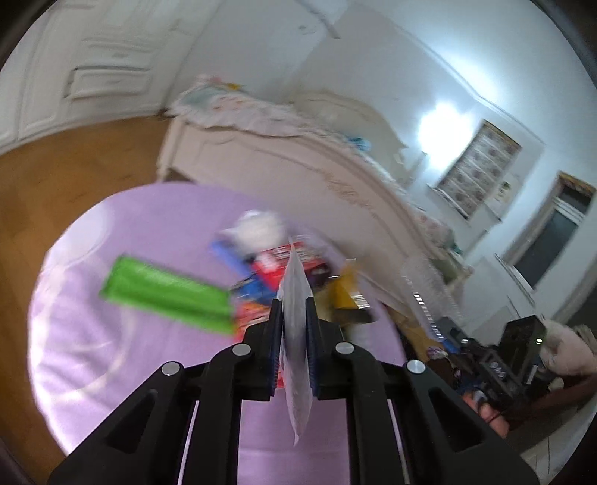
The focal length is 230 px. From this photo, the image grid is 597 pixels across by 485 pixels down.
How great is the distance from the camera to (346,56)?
6.996 feet

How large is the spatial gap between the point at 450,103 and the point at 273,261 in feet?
11.153

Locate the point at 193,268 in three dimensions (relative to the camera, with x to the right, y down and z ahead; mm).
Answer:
(-125, 26, 267)

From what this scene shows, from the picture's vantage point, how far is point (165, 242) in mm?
265

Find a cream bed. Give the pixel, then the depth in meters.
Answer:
(299, 164), 1.044 meters

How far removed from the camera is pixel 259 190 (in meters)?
1.164

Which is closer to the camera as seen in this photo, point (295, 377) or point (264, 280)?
point (295, 377)

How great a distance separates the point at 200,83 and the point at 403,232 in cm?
129.4

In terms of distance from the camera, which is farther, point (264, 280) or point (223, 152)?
point (223, 152)

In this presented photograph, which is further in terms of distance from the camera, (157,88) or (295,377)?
(157,88)

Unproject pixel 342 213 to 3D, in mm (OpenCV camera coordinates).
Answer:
(250, -177, 1133)

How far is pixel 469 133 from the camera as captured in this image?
2.170 m

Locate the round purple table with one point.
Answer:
[93,336]

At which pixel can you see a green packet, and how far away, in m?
(164,293), 0.218 m

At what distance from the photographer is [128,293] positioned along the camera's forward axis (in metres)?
0.188

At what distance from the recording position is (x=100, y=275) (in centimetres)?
17.6

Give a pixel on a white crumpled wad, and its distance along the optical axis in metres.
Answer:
(258, 228), 0.308 metres

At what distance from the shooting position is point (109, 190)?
0.910 metres

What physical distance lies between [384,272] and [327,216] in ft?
1.566

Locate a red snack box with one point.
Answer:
(284, 261)

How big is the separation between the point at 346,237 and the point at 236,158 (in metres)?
0.711

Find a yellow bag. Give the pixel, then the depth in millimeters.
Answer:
(341, 295), 290 millimeters

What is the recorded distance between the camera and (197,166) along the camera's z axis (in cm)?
115.0
